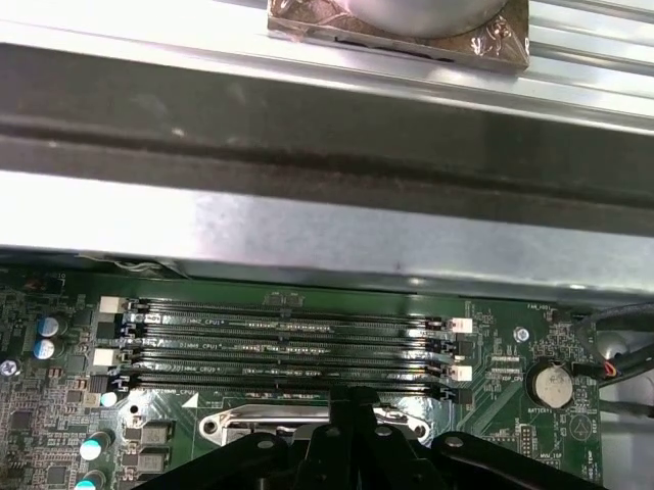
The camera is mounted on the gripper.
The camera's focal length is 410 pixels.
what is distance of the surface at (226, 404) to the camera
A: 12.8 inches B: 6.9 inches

B

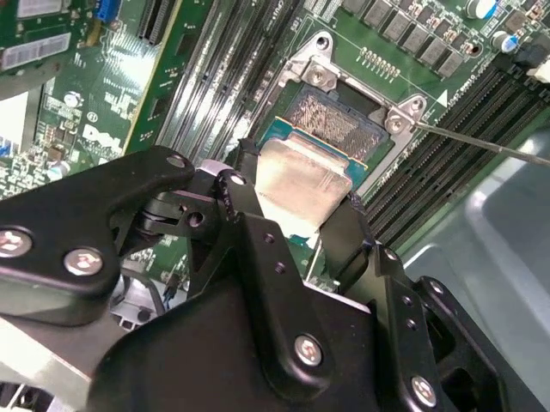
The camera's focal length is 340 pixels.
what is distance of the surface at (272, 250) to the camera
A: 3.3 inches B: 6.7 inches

A

